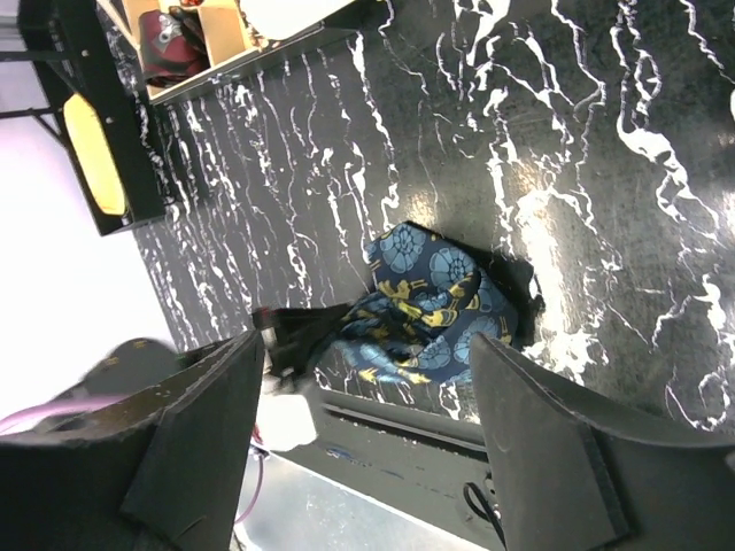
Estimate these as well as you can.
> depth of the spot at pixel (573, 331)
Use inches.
about 13 in
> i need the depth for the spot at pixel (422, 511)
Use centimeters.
about 55 cm
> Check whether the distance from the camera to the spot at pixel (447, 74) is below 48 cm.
yes
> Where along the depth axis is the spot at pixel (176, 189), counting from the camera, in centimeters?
about 71 cm
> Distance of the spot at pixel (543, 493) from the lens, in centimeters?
about 8 cm
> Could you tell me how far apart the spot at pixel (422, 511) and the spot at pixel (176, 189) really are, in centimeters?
about 59 cm
